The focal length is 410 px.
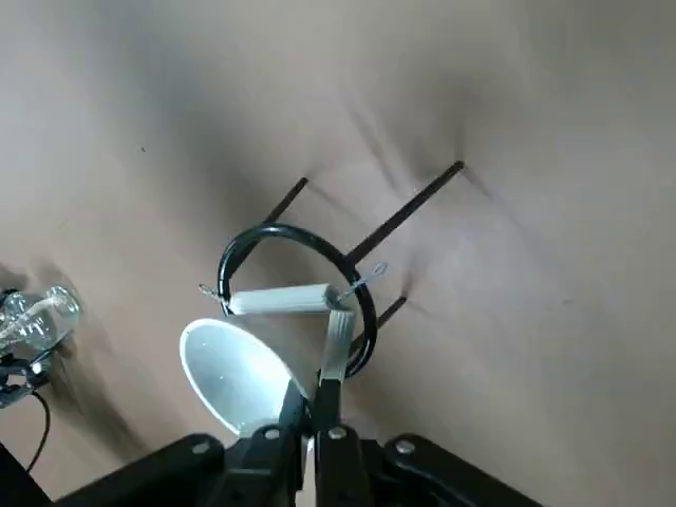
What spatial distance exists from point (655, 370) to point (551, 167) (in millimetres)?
145

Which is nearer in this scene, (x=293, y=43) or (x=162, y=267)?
(x=293, y=43)

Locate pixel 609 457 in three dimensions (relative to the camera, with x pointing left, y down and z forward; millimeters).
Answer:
(-194, 145, 291)

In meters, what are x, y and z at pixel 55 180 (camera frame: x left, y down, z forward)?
(0.297, -0.079, 0.425)

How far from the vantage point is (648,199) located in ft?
0.71

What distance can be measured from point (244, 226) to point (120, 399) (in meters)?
0.40

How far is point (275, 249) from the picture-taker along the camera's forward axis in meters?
0.34

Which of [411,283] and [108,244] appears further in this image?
[108,244]

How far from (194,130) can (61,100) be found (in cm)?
15.5

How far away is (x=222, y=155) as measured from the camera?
0.32 m

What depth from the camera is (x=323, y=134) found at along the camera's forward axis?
10.94 inches

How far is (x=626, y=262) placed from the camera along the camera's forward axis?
0.23 metres

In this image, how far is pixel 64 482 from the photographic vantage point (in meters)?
0.84

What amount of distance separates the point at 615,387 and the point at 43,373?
0.76m

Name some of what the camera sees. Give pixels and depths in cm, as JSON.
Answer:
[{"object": "tripod", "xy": [369, 306], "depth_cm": 17.1}, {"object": "crucible", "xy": [238, 371], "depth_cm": 17.2}, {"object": "triangle", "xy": [281, 300], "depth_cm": 17.9}]

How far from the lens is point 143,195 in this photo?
37.9cm

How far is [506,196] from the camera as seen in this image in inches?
9.66

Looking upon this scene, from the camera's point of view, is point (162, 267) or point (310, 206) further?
point (162, 267)
